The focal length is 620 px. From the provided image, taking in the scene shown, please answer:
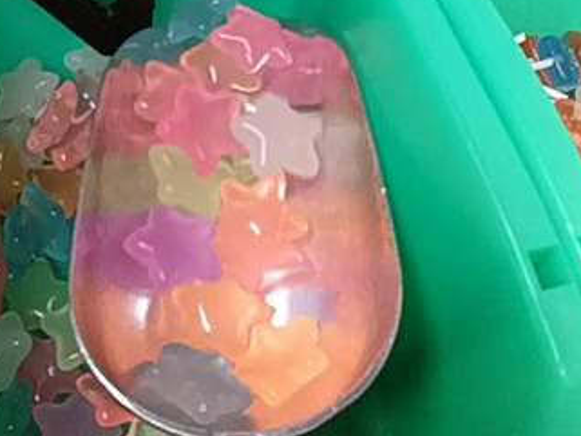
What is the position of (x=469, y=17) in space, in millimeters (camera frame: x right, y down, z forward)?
(35, -38, 112)

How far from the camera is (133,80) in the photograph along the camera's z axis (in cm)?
12.2

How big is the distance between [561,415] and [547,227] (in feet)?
0.093

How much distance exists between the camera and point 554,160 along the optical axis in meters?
0.095

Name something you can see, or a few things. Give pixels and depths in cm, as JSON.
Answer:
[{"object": "candies", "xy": [194, 192], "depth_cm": 10.9}, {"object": "scoop", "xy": [230, 255], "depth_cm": 10.4}]

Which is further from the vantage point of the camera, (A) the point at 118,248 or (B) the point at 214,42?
(B) the point at 214,42

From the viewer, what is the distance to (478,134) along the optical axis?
0.320ft

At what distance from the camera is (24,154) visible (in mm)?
154

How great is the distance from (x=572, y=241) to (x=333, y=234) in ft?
0.134

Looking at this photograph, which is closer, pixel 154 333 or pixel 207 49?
pixel 154 333

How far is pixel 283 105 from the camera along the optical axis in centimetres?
12.1

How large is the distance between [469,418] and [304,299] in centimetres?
3.6

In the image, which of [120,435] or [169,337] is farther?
[120,435]

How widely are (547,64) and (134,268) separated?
166 millimetres

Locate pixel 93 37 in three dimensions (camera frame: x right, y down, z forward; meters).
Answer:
(-0.052, -0.047, 0.152)

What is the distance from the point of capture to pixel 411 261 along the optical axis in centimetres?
11.8

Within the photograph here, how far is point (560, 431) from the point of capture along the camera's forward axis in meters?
0.082

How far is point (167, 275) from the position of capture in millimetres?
101
